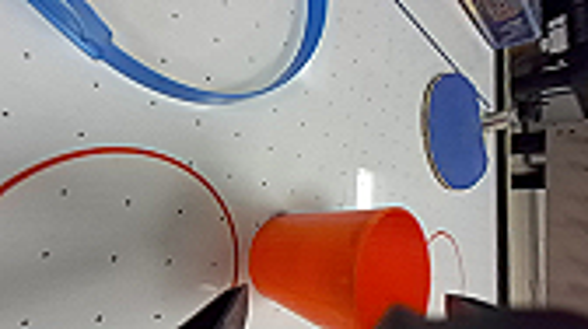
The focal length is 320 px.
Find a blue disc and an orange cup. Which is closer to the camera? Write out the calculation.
Blue disc: at (453, 120), depth ≈ 38.8 cm
Orange cup: at (341, 264), depth ≈ 13.3 cm
Compare the depths: 13.3 < 38.8
Closer to the camera: orange cup
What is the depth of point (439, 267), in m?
0.35
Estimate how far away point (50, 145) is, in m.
0.13
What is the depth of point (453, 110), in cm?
39.0
